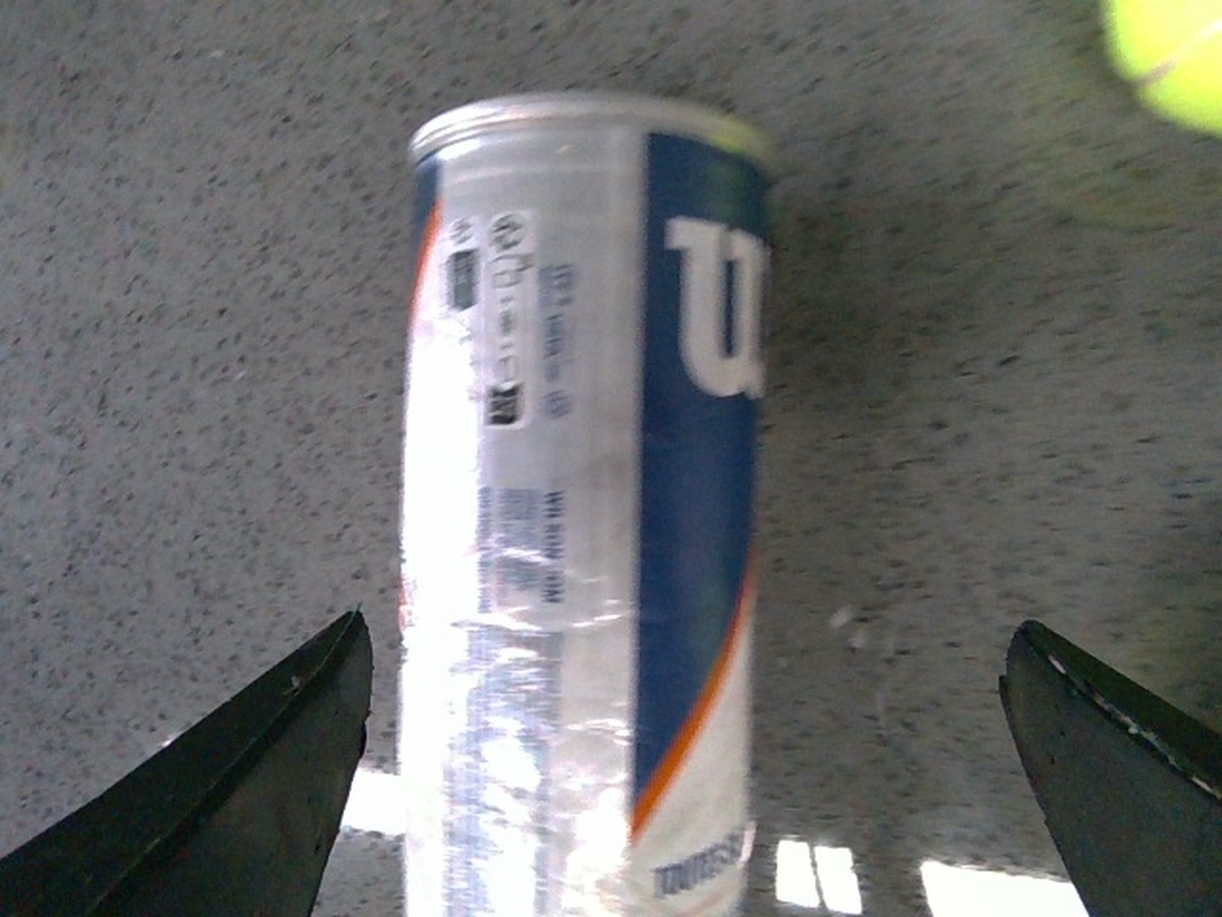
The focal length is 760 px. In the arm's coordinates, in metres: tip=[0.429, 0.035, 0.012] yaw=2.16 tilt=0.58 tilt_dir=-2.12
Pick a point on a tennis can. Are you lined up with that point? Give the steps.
Tennis can: at (592, 224)
Going straight down, the gripper lands at: (711, 591)
Error right in the image ≈ -0.020 m
Error up in the image ≈ 0.064 m
Image right, in the arm's axes = (cos(yaw), sin(yaw)) = (cos(2.16), sin(2.16)) = (-0.556, 0.831)
Image up, in the arm's axes = (-sin(yaw), cos(yaw)) = (-0.831, -0.556)
Move = error right × image right + error up × image up = -0.020 × (-0.556, 0.831) + 0.064 × (-0.831, -0.556) = (-0.042, -0.052) m
New position = tip + move = (0.429, 0.035) + (-0.042, -0.052) = (0.387, -0.017) m
Length of the move = √((-0.042)² + (-0.052)²) = 0.067 m
Lined up (within 0.02 m)? 0.067 ≥ 0.02, so no
